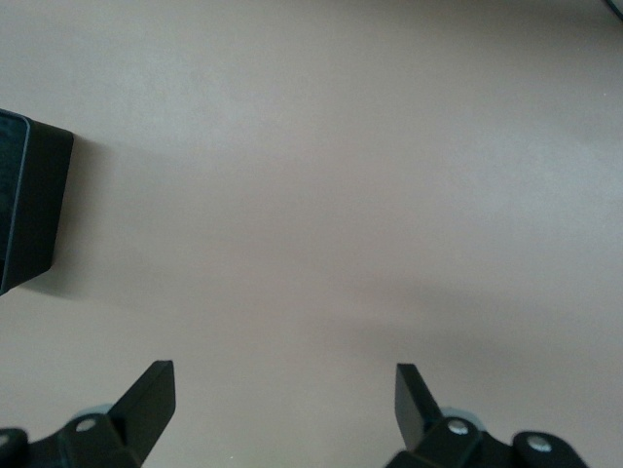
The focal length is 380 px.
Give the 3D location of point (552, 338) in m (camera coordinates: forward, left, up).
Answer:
(0.599, -0.383, -0.166)

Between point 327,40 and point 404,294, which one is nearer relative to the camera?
point 327,40

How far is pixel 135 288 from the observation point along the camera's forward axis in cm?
59.1

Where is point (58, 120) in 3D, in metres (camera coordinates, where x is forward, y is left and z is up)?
(0.556, 0.380, 0.171)

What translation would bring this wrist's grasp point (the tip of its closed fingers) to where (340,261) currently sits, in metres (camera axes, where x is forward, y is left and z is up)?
(0.420, -0.051, 0.019)

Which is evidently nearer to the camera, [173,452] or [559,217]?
[559,217]

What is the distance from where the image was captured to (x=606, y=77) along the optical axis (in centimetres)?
54.4

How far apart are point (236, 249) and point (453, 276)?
340 mm

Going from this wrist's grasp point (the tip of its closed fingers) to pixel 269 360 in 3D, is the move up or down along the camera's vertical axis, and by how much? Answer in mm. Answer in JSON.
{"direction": "down", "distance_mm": 141}

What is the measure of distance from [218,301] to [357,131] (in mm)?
338

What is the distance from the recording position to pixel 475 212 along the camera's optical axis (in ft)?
1.876

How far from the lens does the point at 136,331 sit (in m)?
0.601

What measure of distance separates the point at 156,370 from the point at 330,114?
0.481 meters

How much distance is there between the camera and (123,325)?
60.0 cm

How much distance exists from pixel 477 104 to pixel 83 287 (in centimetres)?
66.5

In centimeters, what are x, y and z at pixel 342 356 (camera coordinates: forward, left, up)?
(60.5, -4.5, -19.4)

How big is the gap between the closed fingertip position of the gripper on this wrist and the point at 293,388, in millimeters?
488

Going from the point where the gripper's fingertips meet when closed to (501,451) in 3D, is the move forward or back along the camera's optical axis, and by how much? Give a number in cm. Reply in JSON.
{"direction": "back", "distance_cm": 6.3}

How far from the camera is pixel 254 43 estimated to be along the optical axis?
0.540 metres

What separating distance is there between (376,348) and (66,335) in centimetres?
49.9

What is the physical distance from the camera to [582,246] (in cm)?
57.8

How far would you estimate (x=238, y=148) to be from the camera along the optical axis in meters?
0.561

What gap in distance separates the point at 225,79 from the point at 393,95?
0.247m

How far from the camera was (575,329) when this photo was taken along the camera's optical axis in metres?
0.596

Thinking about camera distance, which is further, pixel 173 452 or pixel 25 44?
pixel 173 452
